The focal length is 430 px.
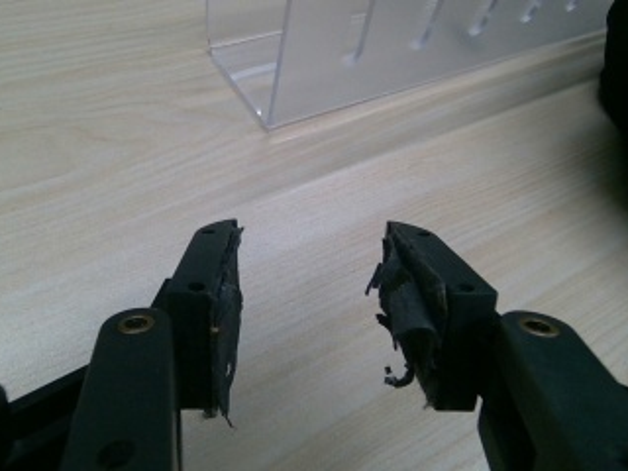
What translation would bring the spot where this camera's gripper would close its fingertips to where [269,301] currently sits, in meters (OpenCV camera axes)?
(-0.015, 0.016, 0.037)

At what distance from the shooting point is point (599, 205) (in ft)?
0.707

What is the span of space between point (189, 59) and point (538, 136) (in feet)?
0.616

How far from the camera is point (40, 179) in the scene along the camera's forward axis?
6.18 inches

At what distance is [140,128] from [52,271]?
7.5 centimetres

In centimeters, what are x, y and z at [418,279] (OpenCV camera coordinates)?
(2.1, 0.9, 8.8)

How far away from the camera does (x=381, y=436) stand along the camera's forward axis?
0.441ft

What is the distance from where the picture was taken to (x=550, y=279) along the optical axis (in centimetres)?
18.4

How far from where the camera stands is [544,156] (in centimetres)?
22.7

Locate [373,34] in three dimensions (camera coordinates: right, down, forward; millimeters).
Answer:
(25, -85, 181)

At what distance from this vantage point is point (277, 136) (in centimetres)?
19.6

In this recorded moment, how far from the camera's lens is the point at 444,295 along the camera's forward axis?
0.252ft

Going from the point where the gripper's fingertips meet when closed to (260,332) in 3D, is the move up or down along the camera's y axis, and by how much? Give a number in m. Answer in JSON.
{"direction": "down", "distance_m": 0.025}

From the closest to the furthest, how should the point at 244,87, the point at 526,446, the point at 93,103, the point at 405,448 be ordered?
the point at 526,446
the point at 405,448
the point at 93,103
the point at 244,87

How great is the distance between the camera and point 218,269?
8.1 centimetres

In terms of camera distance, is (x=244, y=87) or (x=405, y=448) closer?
(x=405, y=448)

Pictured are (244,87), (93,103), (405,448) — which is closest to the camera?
(405,448)

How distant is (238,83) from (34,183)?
0.105 metres

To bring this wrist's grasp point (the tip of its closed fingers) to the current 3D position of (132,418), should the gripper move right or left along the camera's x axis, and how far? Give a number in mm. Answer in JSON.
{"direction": "left", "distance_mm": 21}

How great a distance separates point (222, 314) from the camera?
0.076 m

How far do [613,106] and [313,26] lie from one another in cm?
19.7

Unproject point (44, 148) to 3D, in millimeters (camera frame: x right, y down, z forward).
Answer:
(-111, -36, 166)

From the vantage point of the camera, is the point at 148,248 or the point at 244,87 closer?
the point at 148,248

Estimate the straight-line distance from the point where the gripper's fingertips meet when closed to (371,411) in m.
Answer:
0.058

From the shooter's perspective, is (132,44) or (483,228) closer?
(483,228)

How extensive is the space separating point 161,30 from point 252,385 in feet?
0.628

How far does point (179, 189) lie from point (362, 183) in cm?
7.9
